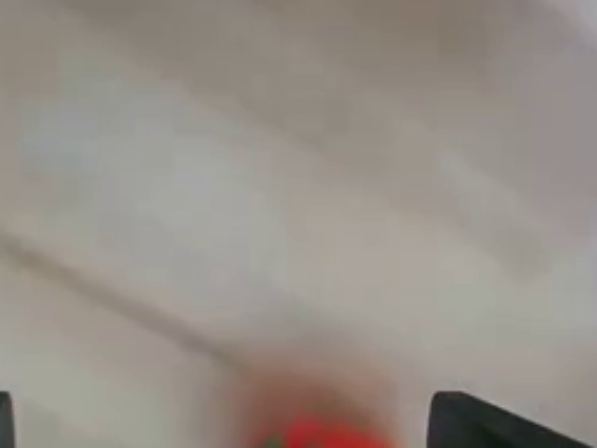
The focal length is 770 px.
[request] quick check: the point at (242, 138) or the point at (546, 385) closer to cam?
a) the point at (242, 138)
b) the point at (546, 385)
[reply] a) the point at (242, 138)
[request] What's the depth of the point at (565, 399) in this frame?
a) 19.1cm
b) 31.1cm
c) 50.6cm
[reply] a) 19.1cm
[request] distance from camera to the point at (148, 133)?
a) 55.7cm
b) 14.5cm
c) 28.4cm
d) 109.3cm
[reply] b) 14.5cm
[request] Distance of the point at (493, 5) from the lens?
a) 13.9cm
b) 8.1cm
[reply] a) 13.9cm
